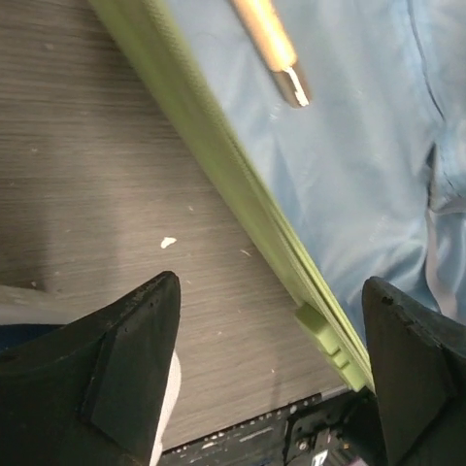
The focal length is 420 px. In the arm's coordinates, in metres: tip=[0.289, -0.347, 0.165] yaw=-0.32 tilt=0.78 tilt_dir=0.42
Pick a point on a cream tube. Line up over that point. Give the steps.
Cream tube: at (257, 26)
Where the gripper would land: (131, 193)
Offset right in the picture: about 0.078 m
Offset up in the picture: about 0.094 m
Picture right, in the arm's axes = (cos(yaw), sin(yaw)) = (cos(-0.32), sin(-0.32)) = (0.949, -0.315)
Picture up, in the arm's axes = (-sin(yaw), cos(yaw)) = (0.315, 0.949)
Move = offset right * picture right + offset up * picture up = 0.078 * (0.949, -0.315) + 0.094 * (0.315, 0.949) = (0.104, 0.065) m
Target = tip + move = (0.289, -0.347) + (0.104, 0.065) = (0.393, -0.282) m
Distance to move = sqrt(0.104^2 + 0.065^2) = 0.123 m
Lined up before the move (within 0.02 m)? 0.123 >= 0.02, so no
